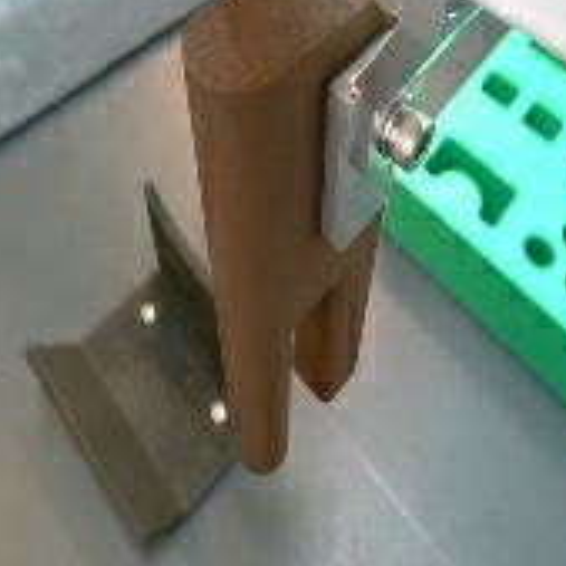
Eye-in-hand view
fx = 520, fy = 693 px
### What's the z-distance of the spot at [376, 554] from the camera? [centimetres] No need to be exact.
32 cm.

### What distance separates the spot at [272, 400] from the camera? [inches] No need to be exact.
7 in.

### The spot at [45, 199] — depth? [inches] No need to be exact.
16 in.

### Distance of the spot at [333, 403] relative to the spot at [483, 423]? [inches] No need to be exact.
4 in.

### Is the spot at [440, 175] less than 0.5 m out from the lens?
Yes.

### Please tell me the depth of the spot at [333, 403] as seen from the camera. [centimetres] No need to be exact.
36 cm.

